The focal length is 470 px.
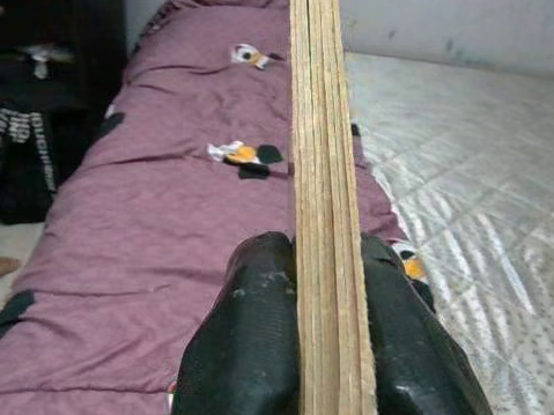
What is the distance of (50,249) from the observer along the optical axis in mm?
605

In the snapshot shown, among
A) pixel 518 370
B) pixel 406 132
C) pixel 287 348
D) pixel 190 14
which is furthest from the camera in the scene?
pixel 190 14

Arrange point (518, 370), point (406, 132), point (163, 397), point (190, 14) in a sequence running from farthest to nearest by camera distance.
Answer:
point (190, 14), point (406, 132), point (518, 370), point (163, 397)

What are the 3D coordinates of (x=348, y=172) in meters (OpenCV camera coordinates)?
(0.012, -0.006, 0.080)

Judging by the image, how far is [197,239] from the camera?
2.063 ft

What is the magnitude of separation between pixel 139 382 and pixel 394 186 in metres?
0.557

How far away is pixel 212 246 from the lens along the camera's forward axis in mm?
618

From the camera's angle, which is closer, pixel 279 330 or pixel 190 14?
pixel 279 330

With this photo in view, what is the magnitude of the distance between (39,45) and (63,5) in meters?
0.117

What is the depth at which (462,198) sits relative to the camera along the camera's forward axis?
834 mm

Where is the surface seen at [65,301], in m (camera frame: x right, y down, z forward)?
(-0.239, 0.106, 0.526)

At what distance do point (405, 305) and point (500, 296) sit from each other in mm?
647

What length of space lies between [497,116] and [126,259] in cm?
98.2

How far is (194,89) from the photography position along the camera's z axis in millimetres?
1000

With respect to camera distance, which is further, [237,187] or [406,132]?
[406,132]

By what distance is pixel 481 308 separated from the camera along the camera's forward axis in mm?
616

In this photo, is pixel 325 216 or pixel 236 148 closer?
pixel 325 216

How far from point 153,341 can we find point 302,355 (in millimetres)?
459

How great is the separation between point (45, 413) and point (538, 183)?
0.903 metres

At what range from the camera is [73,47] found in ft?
3.573

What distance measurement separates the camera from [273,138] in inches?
34.61

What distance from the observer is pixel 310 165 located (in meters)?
0.082

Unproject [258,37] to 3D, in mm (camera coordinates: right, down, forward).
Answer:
(-48, -432, 1212)
